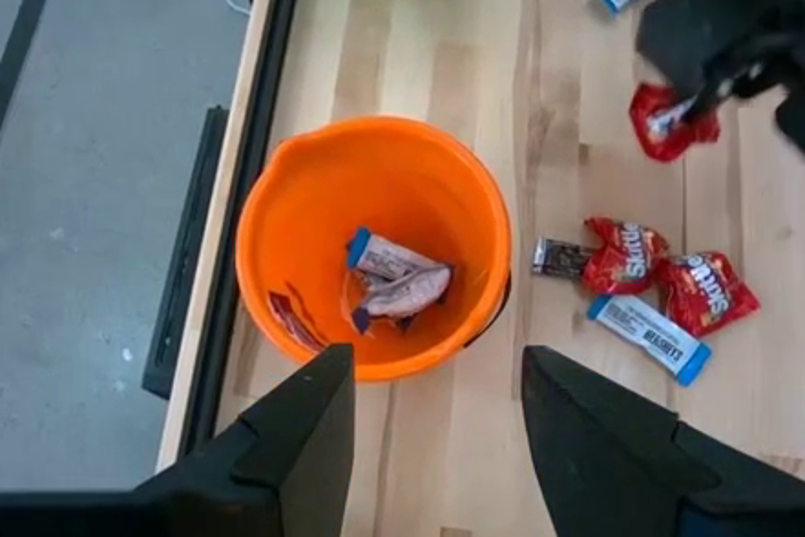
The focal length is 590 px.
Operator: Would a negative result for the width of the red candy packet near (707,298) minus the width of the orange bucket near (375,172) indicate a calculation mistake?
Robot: no
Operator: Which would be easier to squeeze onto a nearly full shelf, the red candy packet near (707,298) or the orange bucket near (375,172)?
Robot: the red candy packet
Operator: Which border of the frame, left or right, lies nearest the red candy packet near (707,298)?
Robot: right
